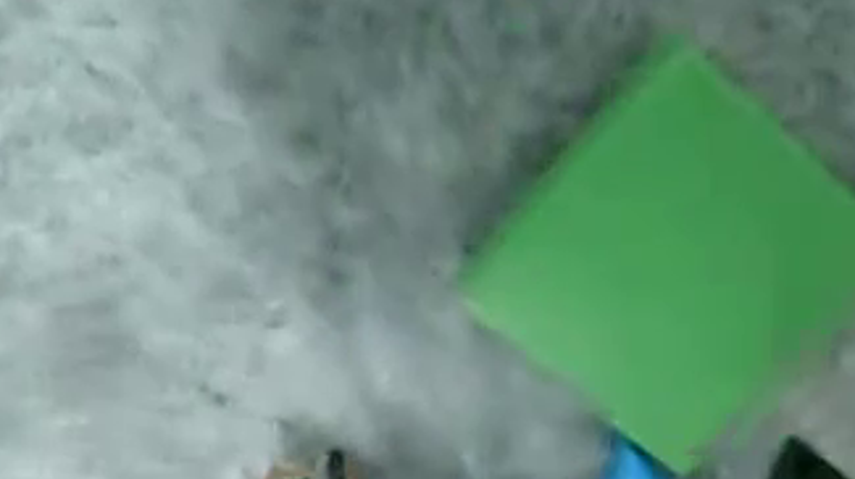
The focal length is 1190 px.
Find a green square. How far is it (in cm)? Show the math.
Position in the image: (685, 256)
Edges: (577, 385), (793, 140)
Size in pixels = √((793 − 577)² + (385 − 140)²) = 327 px
Actual size ≈ 3.7 cm
Depth = focal length × actual size / size in pixels = 1190 × 3.7 / 327 = 13.5 cm
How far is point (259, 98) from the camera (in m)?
0.13
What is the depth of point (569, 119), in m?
0.14
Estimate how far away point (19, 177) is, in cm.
13.8
